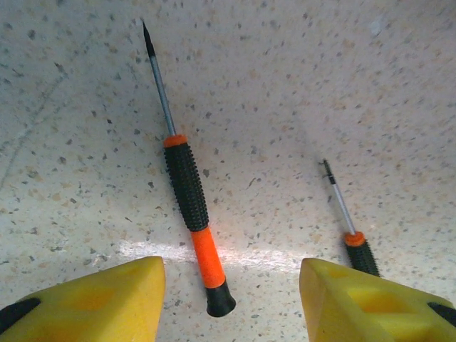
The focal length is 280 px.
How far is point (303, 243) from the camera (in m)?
0.16
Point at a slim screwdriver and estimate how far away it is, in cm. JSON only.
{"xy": [358, 249], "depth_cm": 15.7}
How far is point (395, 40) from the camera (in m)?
0.15
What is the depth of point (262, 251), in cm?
15.6
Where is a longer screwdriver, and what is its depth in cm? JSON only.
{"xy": [186, 181], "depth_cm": 12.8}
